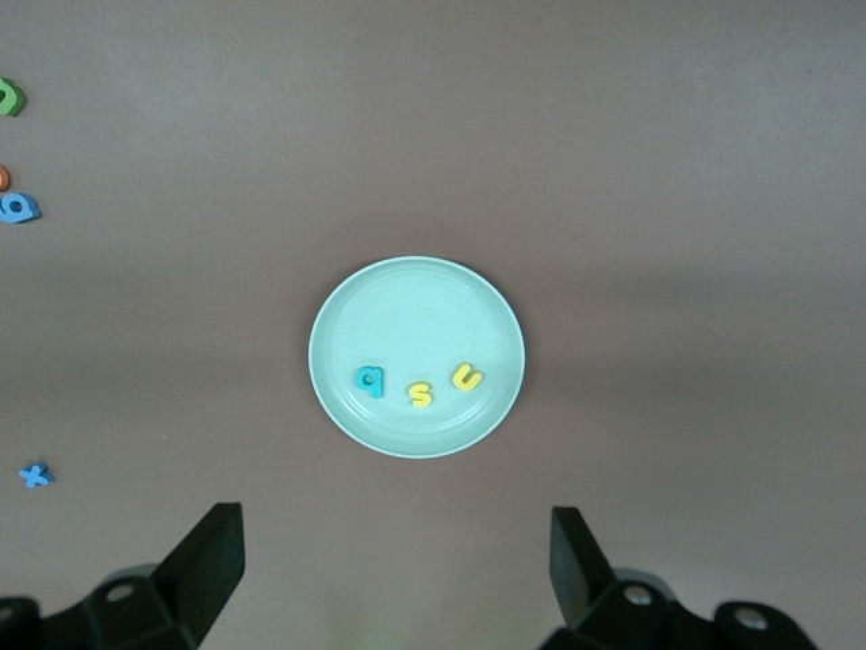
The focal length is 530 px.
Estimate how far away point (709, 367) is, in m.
0.504
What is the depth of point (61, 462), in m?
0.547
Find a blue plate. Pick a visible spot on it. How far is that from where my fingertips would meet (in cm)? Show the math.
Where the fingertips would meet: at (401, 517), depth ≈ 16.4 cm
Blue plate: at (410, 324), depth ≈ 49.5 cm
Ahead = object depth - fingertip depth = 49.5 - 16.4 = 33.1 cm
Right of the fingertips ≈ -1.3 cm
Down from the fingertips ≈ -6.2 cm
Total distance = √(ahead² + right² + down²) = √(33.1² + (-1.3)² + (-6.2)²) = 33.7 cm
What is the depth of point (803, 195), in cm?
45.5
